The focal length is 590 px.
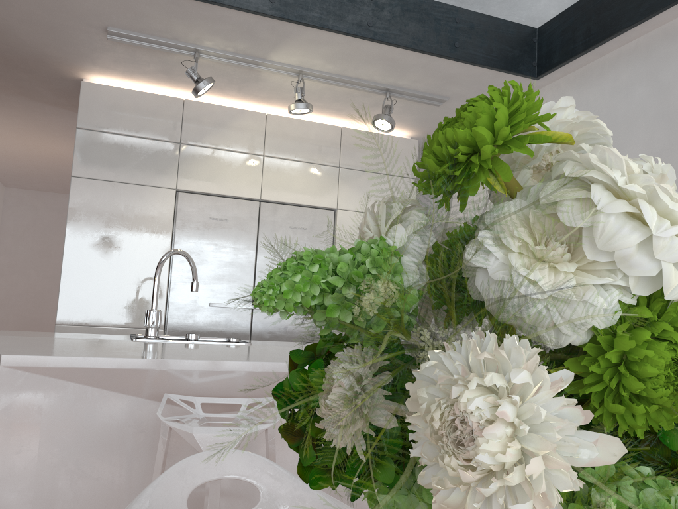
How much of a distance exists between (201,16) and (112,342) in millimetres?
1696

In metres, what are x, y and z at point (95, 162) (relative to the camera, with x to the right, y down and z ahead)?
(-1.53, -0.58, 3.70)

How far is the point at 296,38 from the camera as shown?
313 centimetres

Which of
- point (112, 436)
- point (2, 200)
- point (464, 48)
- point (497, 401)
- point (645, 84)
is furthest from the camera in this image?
point (2, 200)

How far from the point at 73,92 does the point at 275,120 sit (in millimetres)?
1421

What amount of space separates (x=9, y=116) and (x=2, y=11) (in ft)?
6.38

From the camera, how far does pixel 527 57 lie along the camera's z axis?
3428mm

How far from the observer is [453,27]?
10.7 feet

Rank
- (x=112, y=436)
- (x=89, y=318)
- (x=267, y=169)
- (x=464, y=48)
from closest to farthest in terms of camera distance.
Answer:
(x=112, y=436), (x=464, y=48), (x=89, y=318), (x=267, y=169)

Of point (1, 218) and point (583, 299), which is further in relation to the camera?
point (1, 218)

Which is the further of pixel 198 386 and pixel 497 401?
pixel 198 386

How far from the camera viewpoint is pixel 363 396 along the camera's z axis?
30 cm

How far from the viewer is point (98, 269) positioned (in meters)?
3.65

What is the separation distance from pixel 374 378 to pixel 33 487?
1.87 meters

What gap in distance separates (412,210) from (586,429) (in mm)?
187

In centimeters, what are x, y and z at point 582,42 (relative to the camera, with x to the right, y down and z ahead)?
(129, -112, 310)

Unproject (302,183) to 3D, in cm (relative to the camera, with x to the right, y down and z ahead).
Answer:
(-26, -51, 417)

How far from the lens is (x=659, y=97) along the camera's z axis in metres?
2.78

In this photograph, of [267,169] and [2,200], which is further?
[2,200]

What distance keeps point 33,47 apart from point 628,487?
3.93m

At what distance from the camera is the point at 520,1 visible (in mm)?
3207

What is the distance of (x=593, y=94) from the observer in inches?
125

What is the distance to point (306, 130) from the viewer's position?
4.21m
